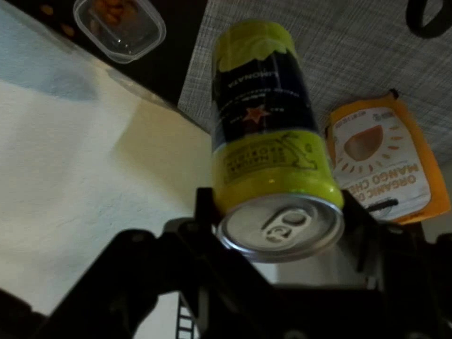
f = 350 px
The maximum extent of the can seen at 277,192 is roughly 12.9 cm.
To fit around the can seen at 277,192, the fingers should spread 4.8 cm.
The depth of the can seen at 277,192 is 13.1 cm.
